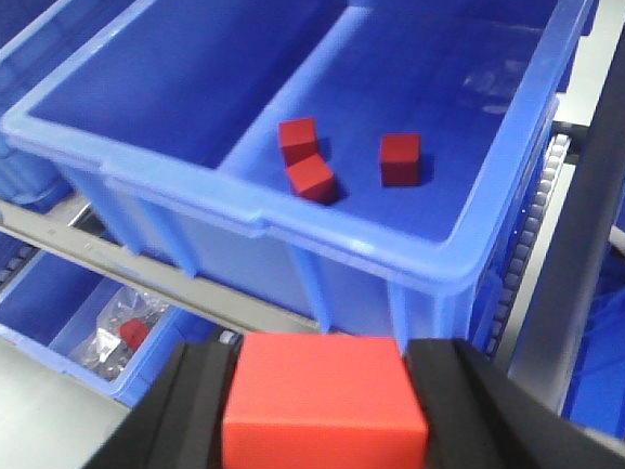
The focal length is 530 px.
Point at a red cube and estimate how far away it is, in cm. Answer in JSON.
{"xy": [323, 428], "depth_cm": 8.8}
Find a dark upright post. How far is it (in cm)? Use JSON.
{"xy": [588, 206], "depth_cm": 45.4}
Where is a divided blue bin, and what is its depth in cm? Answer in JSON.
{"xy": [242, 211], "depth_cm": 31.2}
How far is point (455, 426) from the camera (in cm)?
8.5
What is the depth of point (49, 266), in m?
1.113
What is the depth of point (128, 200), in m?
0.421
